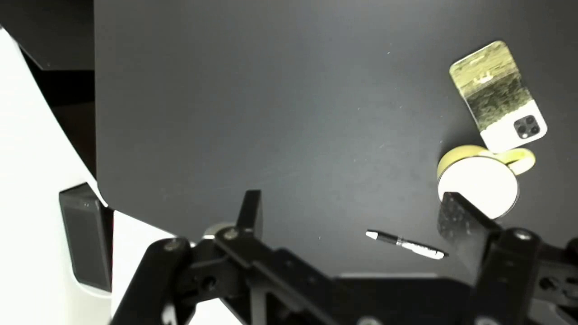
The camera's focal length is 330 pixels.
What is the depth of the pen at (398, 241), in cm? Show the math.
Physical size ≈ 13.6 cm
Edge pixels: (366, 232), (445, 256)
Size in pixels = sqrt((445 - 366)^2 + (256 - 232)^2) = 83 px
Depth = focal length * physical size / size in pixels = 330 * 13.6 / 83 = 54.1 cm
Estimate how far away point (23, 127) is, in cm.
115.0
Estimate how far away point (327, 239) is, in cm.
63.1
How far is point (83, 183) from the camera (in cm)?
138.2
